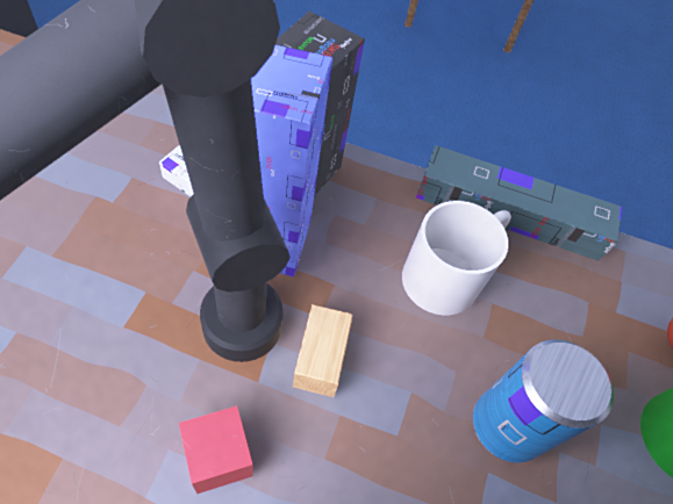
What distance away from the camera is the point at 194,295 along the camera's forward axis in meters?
0.56

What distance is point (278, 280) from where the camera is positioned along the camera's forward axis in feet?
1.91

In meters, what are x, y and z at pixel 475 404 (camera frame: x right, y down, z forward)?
(0.124, 0.137, 0.533)

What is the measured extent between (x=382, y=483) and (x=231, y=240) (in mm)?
255

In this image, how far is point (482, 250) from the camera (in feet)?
1.91

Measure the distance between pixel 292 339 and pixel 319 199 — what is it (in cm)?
17.0

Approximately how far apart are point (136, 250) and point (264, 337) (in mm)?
175

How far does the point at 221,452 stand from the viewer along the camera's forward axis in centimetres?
44.4

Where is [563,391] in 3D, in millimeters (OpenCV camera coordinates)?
(160, 99, 424)

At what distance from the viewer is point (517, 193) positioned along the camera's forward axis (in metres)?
0.62

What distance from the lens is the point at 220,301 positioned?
471 millimetres

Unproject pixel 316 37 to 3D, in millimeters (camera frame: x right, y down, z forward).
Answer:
(-18, -189, 512)

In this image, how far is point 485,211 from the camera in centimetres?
55.1

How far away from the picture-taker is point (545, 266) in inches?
24.74

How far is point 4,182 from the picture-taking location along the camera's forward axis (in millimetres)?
224
